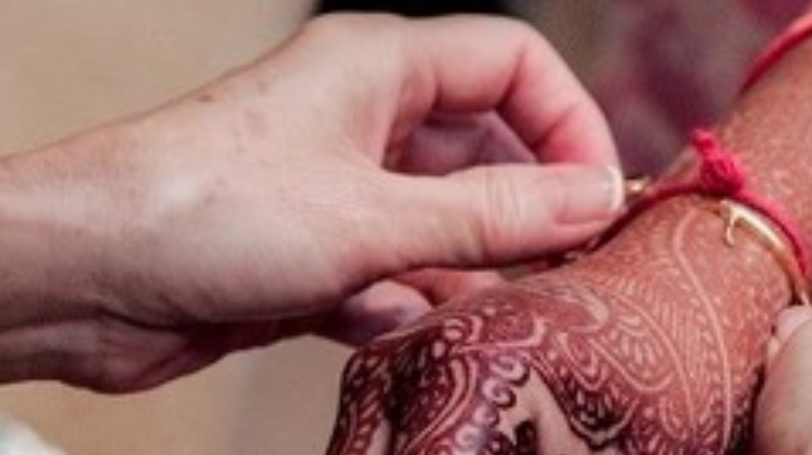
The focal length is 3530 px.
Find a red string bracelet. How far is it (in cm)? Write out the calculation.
Position in the image: (735, 208)
Opposite edges: (674, 178), (810, 266)
Apparent size = √((810 − 674)² + (266 − 178)²) = 162 px
True size ≈ 5.5 cm
Distance from the camera = focal length × true size / apparent size = 3530 × 5.5 / 162 = 119.8 cm
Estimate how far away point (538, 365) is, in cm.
110.2
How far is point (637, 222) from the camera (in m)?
1.20
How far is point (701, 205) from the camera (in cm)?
120.4
